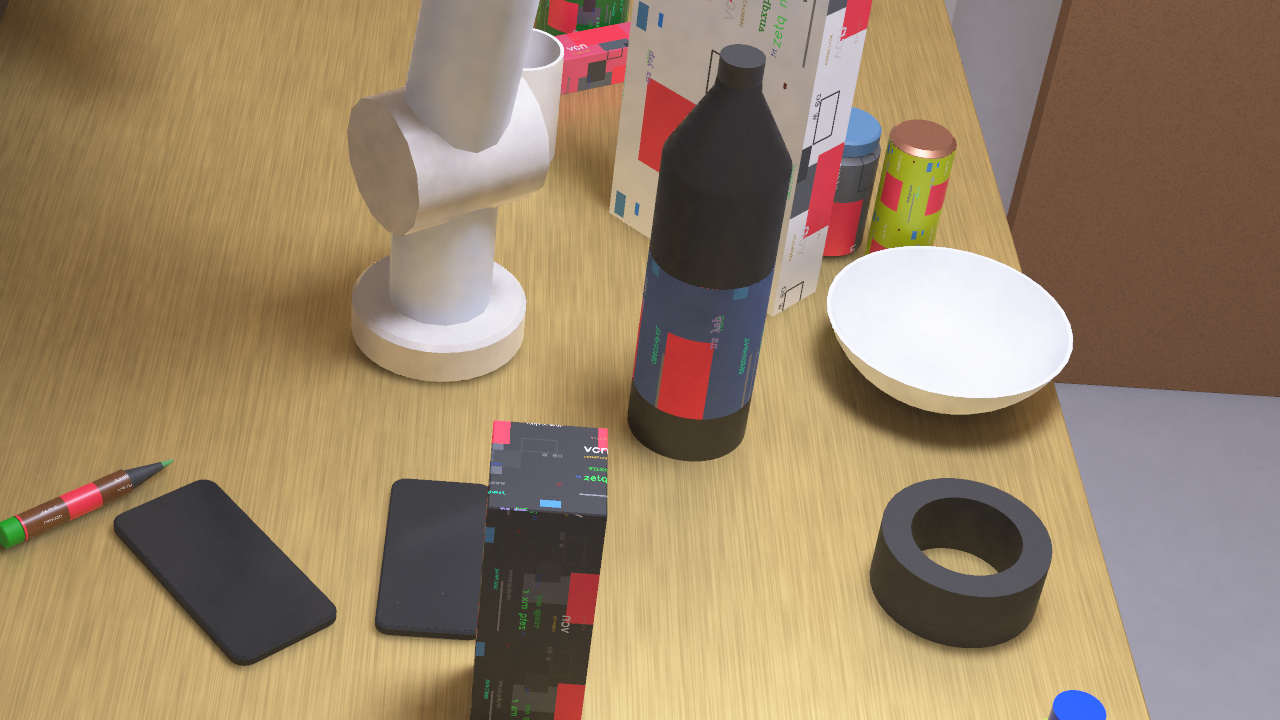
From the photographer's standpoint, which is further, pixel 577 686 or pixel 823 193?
pixel 823 193

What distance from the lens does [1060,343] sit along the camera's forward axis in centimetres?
160.9

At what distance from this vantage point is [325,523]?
1436 mm

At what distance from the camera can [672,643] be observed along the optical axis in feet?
4.535

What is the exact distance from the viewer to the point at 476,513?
56.99 inches

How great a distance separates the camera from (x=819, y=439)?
5.119ft

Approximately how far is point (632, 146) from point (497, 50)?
1.056ft

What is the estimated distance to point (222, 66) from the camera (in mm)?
1877

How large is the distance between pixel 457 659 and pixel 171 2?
2.813ft

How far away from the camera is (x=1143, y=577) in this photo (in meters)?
2.796

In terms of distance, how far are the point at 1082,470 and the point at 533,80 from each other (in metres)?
1.456

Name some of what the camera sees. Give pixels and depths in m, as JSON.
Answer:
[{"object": "phone", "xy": [432, 560], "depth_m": 1.407}]

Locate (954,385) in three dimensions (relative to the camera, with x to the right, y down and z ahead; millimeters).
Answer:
(241, 20, 1621)

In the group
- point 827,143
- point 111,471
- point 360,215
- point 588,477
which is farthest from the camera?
point 360,215

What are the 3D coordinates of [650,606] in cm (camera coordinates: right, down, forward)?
(0.7, 16.4, 140.7)

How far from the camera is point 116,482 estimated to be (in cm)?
142.2

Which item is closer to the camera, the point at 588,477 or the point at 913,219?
the point at 588,477

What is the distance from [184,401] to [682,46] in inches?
18.12
